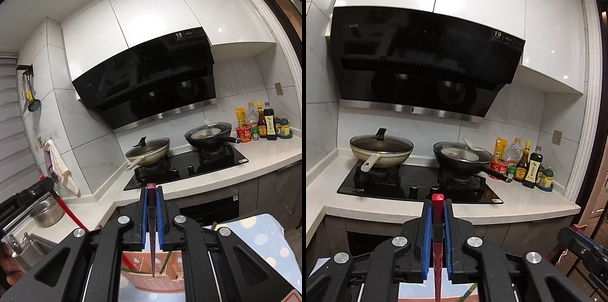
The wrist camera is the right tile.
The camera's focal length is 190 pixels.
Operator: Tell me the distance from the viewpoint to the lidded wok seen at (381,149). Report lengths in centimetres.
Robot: ~80.8 centimetres
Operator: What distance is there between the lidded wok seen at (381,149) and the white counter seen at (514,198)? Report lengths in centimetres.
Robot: ~71.6 centimetres
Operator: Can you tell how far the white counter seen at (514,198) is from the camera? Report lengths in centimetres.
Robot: ~96.4 centimetres
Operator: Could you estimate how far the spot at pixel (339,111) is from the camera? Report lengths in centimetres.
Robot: ~100.2 centimetres
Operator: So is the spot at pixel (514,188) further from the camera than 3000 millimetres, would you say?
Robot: nope
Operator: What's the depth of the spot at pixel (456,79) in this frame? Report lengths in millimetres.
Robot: ~958 millimetres
